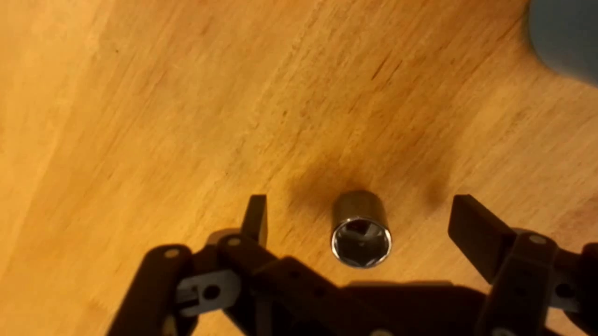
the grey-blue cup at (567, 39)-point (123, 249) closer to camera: The grey-blue cup at (567, 39)
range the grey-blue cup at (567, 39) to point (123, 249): 0.232 m
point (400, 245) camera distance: 0.181 m
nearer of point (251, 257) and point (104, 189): Point (251, 257)
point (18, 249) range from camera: 0.215 m
